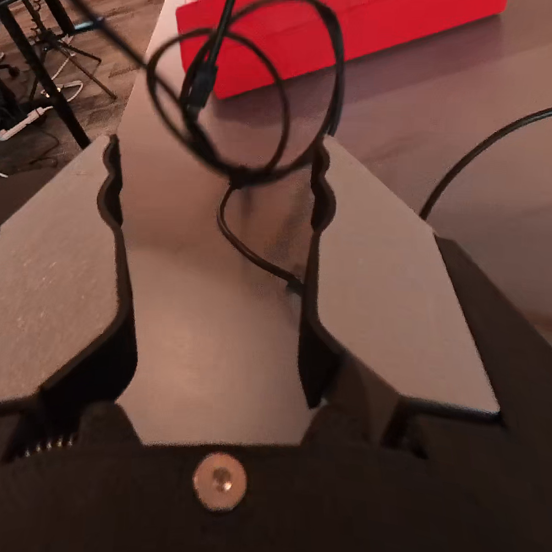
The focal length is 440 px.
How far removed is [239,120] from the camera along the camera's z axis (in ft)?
1.24

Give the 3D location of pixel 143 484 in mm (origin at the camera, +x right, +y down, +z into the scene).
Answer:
(-16, 22, 54)

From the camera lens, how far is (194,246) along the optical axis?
0.30 meters

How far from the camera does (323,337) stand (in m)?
0.08

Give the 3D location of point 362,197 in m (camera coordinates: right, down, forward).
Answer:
(0.019, -0.020, 0.105)

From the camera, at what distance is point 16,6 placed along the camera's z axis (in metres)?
3.59

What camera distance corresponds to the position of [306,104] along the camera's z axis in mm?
368

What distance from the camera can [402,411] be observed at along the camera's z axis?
71mm

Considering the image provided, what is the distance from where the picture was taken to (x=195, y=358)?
0.26 meters

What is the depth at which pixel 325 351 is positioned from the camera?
7.6 centimetres

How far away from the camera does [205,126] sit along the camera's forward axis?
382 millimetres
